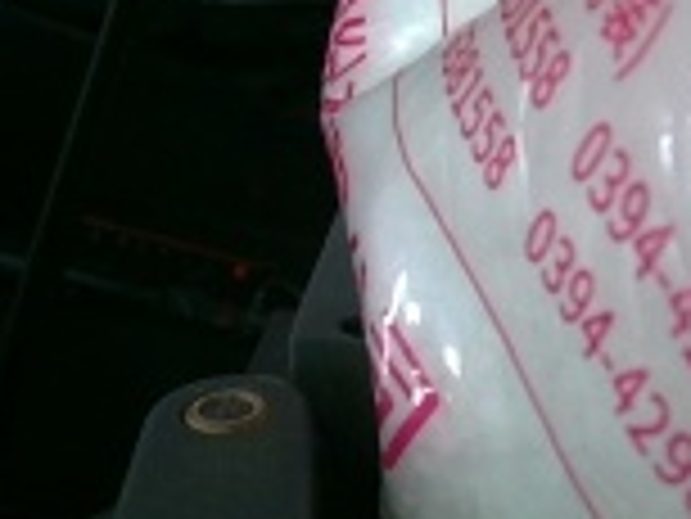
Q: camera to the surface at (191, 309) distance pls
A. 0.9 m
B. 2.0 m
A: B. 2.0 m
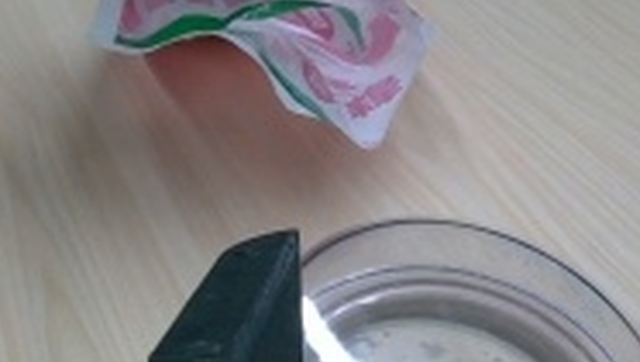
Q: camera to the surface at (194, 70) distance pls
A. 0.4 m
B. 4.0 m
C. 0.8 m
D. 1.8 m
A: A. 0.4 m
